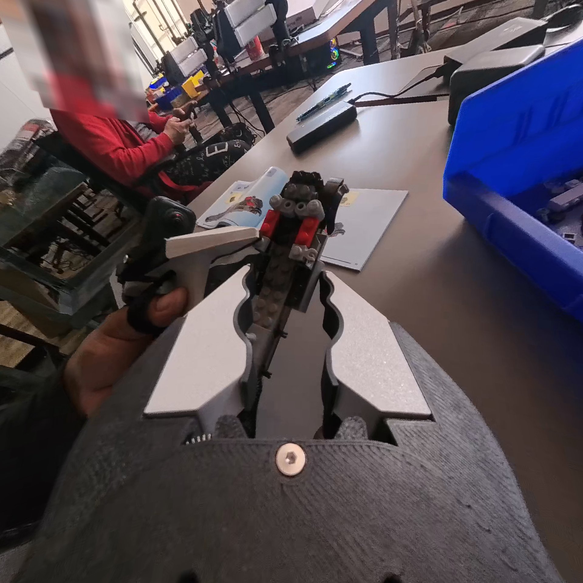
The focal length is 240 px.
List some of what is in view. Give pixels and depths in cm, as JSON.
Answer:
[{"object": "black box", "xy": [322, 126], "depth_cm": 44.5}, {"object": "open instruction booklet", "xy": [363, 227], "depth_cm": 29.0}]

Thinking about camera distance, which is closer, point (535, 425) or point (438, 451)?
point (438, 451)

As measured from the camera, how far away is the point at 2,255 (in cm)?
168.3

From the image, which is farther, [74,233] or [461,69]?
[74,233]

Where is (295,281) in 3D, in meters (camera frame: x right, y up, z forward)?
(0.002, 0.006, 0.139)

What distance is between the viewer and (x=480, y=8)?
2514mm

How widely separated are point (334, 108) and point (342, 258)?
36.2 centimetres

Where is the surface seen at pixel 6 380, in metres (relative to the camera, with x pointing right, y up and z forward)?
(-1.353, -0.424, 1.161)

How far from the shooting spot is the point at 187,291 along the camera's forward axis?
155 millimetres

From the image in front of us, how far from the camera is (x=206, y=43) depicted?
4.517 ft

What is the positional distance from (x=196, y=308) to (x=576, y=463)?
0.210 metres

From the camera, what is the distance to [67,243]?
3.210m

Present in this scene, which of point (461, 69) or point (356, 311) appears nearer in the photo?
point (356, 311)

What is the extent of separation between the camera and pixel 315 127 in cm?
45.0

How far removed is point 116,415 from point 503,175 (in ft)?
1.017

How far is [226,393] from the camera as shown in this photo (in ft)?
0.221

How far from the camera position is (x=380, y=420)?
0.063 meters

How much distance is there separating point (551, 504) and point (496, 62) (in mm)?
386
